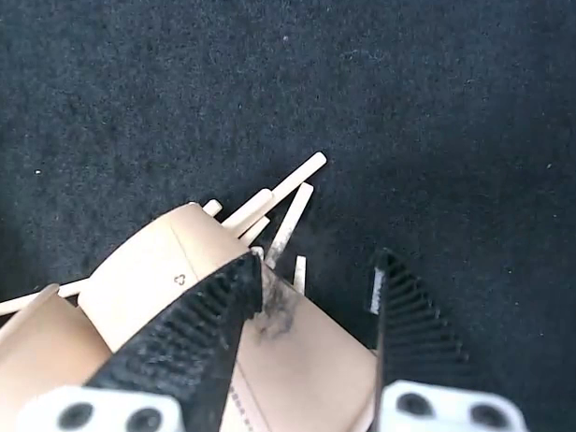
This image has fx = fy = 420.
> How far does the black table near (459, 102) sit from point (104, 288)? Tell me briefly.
Best guess: 155 millimetres.
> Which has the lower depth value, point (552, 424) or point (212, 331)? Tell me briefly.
point (212, 331)
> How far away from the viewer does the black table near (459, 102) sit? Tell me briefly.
Somewhere near 174 millimetres.
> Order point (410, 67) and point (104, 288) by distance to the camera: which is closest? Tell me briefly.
That's point (104, 288).
